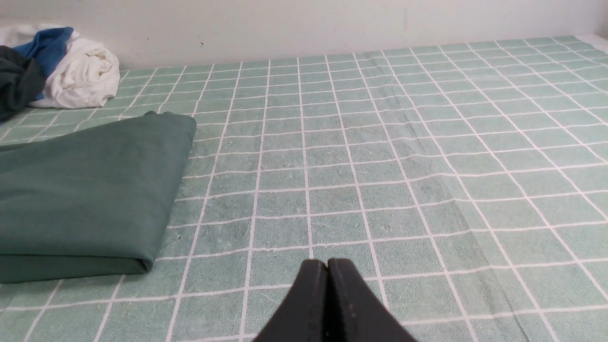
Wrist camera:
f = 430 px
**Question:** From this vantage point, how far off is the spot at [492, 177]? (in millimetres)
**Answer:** It's 416 mm away.

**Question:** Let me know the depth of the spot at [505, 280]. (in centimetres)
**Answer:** Looks like 30.5 cm.

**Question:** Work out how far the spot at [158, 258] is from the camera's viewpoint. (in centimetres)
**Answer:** Depth: 35.1 cm.

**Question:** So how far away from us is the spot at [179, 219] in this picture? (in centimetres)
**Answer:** About 38.9 cm.

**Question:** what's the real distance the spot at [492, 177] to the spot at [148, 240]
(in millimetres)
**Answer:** My estimate is 314 mm.

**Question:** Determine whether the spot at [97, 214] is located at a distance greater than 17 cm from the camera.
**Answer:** Yes

